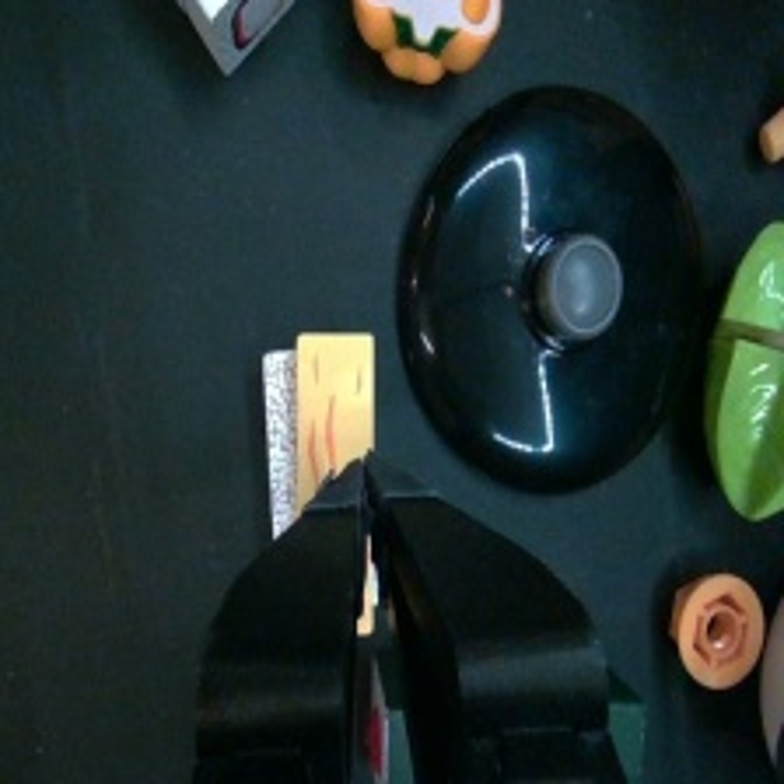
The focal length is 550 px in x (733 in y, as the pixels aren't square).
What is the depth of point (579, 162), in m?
0.21
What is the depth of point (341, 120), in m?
0.22
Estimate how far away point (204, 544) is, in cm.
22.2
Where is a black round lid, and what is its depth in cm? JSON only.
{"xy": [547, 295], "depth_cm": 19.1}
